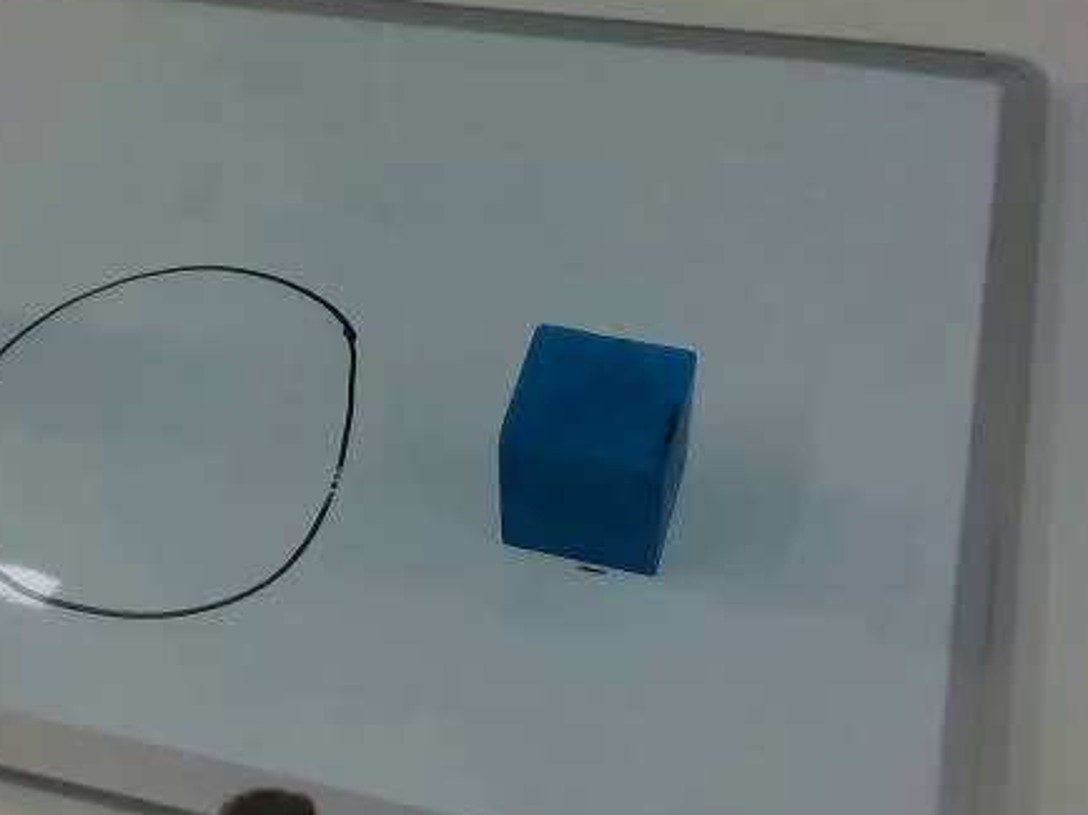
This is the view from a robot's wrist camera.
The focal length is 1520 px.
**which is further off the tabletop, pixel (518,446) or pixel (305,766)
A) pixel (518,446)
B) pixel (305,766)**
A)

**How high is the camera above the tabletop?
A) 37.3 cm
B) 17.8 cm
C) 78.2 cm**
A)

